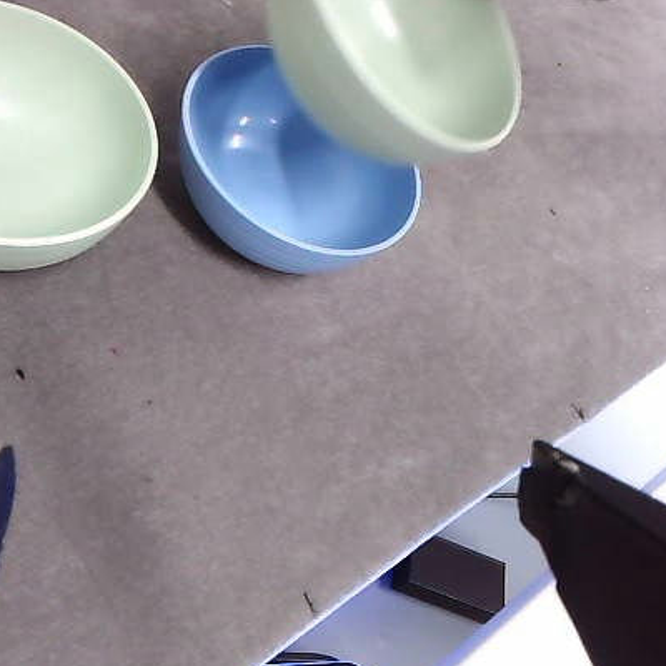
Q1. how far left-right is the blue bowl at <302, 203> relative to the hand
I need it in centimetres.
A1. Right 2 centimetres

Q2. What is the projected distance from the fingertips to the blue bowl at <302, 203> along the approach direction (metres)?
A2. 0.32 metres

